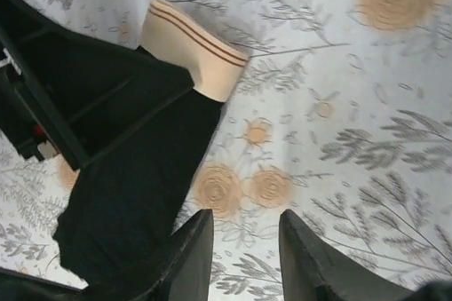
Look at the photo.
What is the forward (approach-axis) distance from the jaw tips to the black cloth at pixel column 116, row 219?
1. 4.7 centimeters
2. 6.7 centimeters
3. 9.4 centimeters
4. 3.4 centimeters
3.
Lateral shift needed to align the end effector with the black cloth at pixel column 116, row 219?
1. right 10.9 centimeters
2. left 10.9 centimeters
2.
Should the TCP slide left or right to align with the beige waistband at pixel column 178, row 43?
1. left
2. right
1.
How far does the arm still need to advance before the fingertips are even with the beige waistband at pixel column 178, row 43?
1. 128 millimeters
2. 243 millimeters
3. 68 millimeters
1.
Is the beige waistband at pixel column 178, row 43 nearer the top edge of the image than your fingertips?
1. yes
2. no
1.
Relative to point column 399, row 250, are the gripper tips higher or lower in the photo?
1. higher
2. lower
1.
